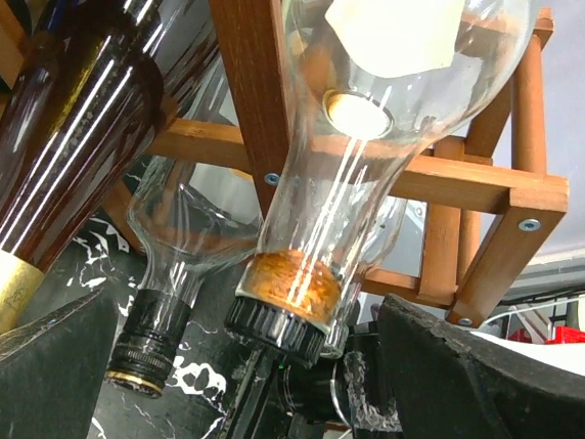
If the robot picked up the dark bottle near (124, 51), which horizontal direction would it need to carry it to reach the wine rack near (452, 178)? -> right
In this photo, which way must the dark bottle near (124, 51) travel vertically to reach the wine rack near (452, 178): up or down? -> down
